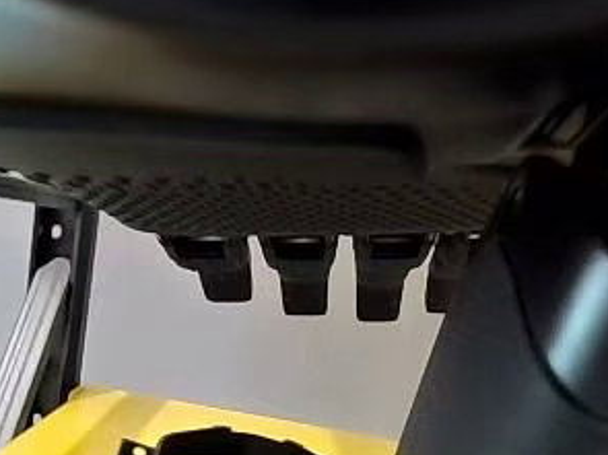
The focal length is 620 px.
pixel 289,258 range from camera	127 mm
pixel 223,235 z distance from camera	100 mm
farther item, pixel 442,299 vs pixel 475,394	pixel 442,299
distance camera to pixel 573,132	57 mm
